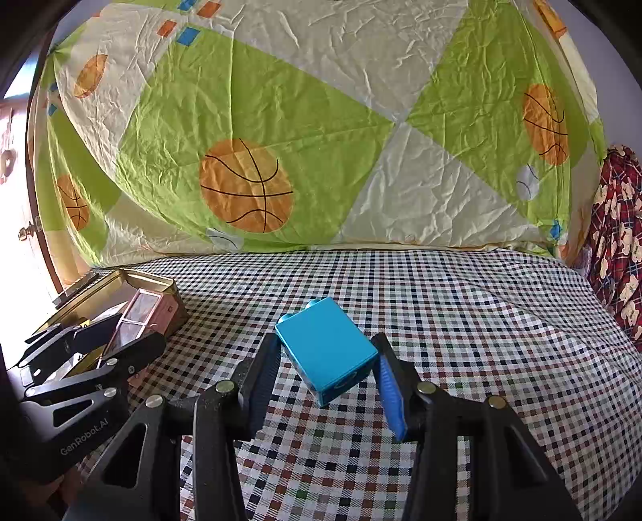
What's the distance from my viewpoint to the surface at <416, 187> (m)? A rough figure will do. I'd say 0.33 m.
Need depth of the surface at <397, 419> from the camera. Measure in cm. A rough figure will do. I'd say 7 cm.
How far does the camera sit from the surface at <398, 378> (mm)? It's 82 mm away.
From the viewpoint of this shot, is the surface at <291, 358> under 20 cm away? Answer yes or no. yes
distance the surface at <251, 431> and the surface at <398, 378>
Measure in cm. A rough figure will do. It comes to 5 cm.
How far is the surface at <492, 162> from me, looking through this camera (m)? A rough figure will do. About 0.30 m from the camera.
